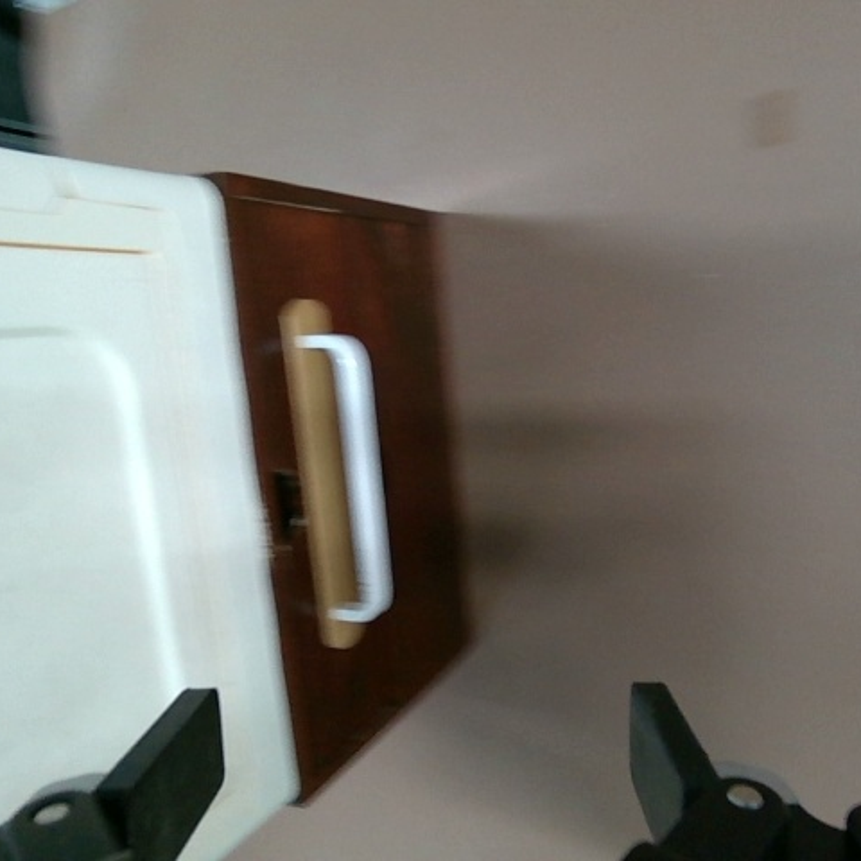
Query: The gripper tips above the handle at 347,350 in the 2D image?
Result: no
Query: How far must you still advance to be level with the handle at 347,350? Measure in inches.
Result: 8.9 inches
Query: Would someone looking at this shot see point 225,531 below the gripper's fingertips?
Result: no
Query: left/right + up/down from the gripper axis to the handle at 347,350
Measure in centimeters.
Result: 5.5 centimeters to the left, then 6.4 centimeters up
